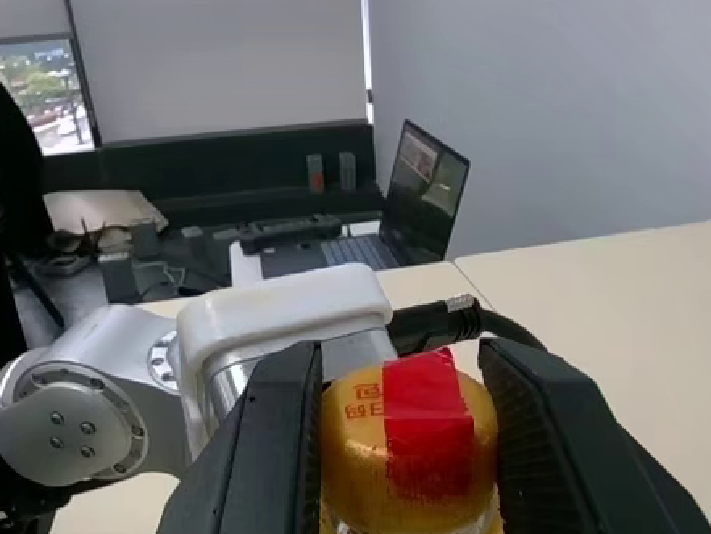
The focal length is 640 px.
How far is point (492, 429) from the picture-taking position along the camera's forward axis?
8.5 cm

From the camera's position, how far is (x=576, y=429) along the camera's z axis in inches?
2.77

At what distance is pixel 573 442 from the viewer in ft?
0.224

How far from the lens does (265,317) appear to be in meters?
0.135

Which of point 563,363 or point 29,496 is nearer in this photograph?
point 563,363

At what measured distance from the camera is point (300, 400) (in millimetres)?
74

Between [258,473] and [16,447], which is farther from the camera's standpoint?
[16,447]

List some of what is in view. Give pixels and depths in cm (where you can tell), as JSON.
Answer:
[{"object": "yellow cap", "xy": [407, 479], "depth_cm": 8.6}, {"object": "laptop", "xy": [413, 192]}]

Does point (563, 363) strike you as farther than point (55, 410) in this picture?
No

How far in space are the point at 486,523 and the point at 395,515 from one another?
0.051 feet

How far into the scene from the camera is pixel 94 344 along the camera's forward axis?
0.220 meters

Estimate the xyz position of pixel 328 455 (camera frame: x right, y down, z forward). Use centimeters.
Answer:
(-0.4, 2.6, 8.7)

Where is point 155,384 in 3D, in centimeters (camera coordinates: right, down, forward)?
(-6.7, 4.0, 21.1)

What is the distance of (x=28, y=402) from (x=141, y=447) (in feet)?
0.139

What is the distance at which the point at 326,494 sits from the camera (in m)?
0.091

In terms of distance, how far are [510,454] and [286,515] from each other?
0.034 meters

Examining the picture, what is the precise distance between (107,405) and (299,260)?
0.736 m

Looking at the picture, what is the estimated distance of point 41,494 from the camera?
0.247 metres
